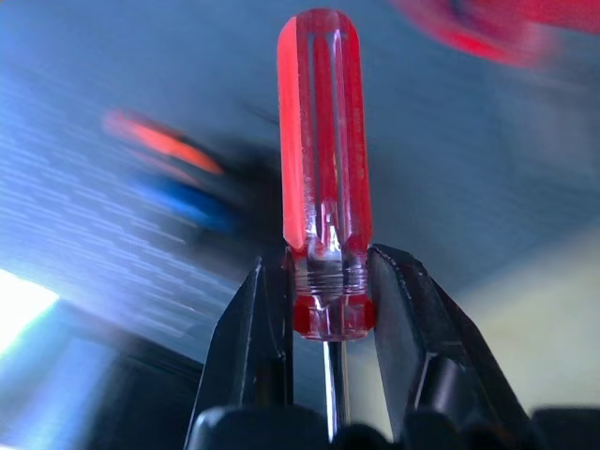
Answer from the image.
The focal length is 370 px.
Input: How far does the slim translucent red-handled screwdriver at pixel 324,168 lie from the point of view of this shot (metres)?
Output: 0.100 metres.
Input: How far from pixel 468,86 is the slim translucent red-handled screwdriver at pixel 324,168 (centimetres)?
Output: 19.2 centimetres.
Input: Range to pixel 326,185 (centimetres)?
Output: 10.0 centimetres.
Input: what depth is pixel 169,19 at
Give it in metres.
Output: 0.229 metres.
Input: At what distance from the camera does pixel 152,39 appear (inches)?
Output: 9.4 inches.
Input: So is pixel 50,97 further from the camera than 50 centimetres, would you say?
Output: No.
